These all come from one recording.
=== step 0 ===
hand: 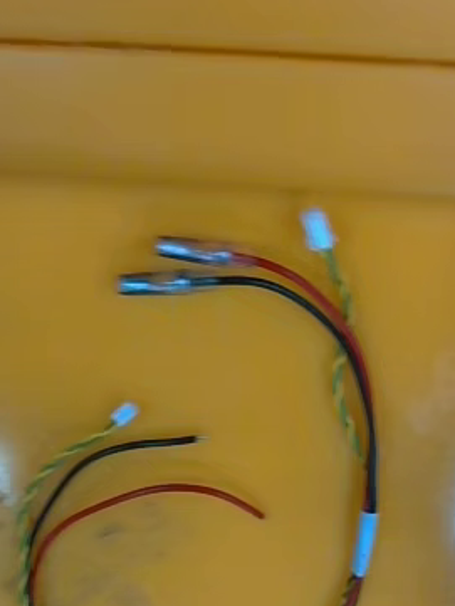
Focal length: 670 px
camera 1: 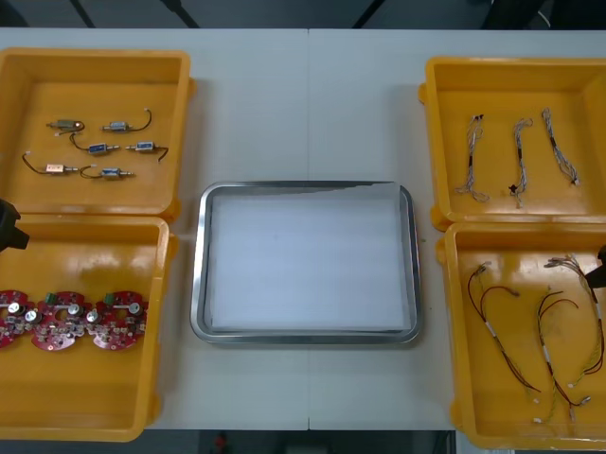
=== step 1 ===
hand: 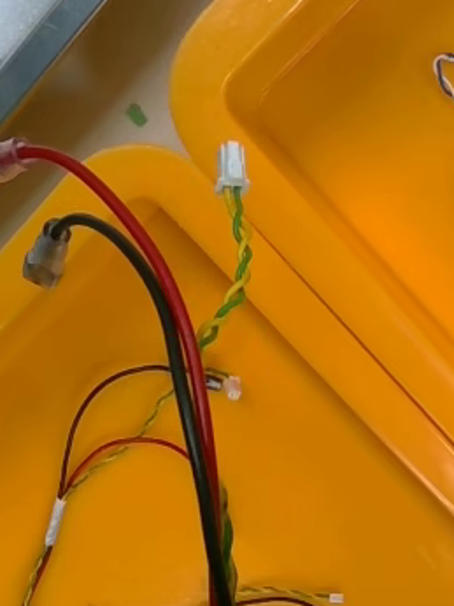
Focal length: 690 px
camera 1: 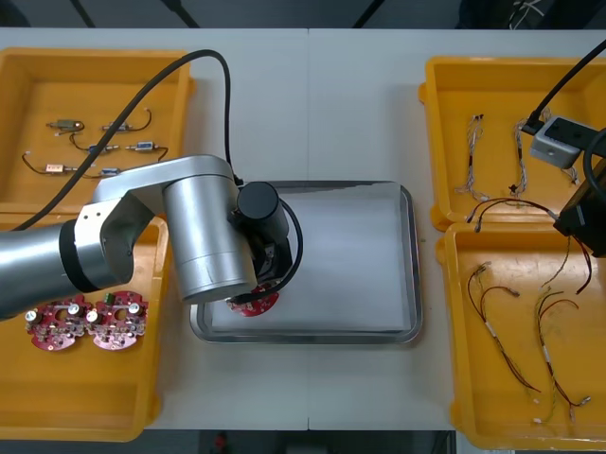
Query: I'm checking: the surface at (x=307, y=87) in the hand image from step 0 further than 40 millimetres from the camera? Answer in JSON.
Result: {"estimate": true}
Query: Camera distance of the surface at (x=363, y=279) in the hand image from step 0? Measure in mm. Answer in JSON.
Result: {"estimate_mm": 154}
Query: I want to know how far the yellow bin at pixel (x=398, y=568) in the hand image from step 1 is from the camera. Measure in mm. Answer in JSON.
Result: {"estimate_mm": 286}
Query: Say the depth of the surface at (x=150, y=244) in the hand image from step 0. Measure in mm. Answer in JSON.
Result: {"estimate_mm": 152}
